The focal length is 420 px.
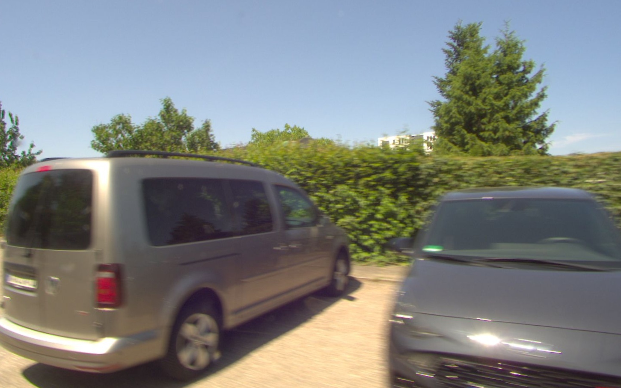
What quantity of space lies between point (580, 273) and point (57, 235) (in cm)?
354

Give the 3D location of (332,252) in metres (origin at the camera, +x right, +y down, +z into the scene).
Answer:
(0.28, 0.76, 5.72)

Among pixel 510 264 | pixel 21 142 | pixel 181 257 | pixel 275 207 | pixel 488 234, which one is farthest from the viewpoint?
pixel 21 142

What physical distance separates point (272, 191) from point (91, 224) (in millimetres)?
2171

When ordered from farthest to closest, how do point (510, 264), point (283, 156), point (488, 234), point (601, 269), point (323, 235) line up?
point (283, 156), point (323, 235), point (488, 234), point (510, 264), point (601, 269)

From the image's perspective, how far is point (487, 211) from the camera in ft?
12.9

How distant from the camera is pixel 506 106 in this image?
75.0 ft

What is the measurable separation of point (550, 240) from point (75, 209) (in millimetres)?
3975

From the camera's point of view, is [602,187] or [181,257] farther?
[602,187]

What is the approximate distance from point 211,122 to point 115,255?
12.2 meters

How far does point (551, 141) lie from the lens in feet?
80.4

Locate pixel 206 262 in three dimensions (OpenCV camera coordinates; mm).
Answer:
(-886, 560, 3486)

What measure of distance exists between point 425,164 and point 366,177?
45.9 inches

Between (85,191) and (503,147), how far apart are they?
22.4 m

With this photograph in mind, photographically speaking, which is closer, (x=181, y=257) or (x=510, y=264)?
(x=510, y=264)

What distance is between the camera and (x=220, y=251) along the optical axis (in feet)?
12.2

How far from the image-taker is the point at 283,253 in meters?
4.60

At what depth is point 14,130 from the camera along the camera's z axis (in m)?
21.5

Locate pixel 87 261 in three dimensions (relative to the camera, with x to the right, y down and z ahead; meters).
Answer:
(-1.54, 0.45, 2.79)

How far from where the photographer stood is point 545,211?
3889 mm

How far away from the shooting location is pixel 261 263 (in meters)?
4.22

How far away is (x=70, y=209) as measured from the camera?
297cm

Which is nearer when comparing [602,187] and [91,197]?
[91,197]
